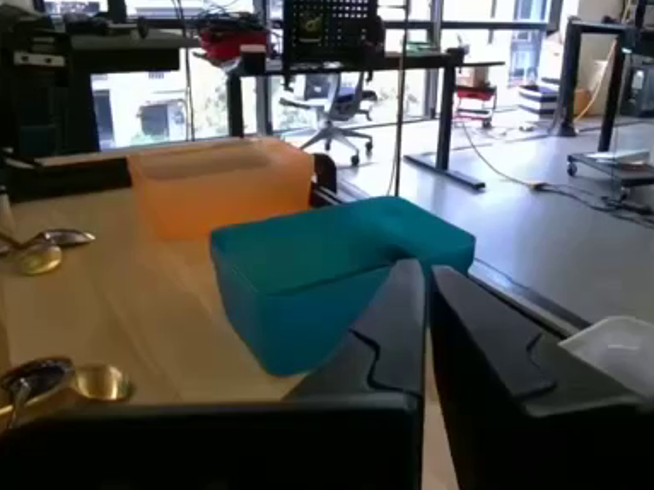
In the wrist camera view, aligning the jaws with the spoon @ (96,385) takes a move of 0.193 m to the left and 0.180 m down.
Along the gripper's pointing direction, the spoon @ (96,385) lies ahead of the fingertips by 0.184 m.
